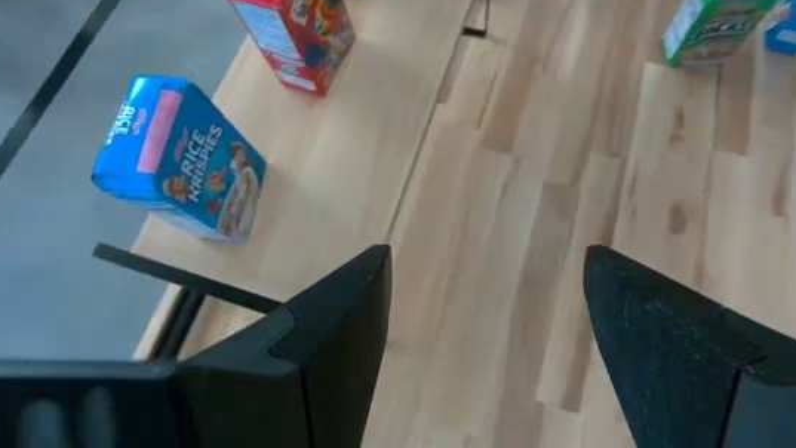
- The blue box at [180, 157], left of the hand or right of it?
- I'm going with left.
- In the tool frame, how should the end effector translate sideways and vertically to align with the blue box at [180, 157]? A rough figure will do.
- Move the gripper 18 centimetres left and 3 centimetres down.
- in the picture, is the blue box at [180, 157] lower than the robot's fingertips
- No.
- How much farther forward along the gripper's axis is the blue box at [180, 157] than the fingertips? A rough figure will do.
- Roughly 19 centimetres.
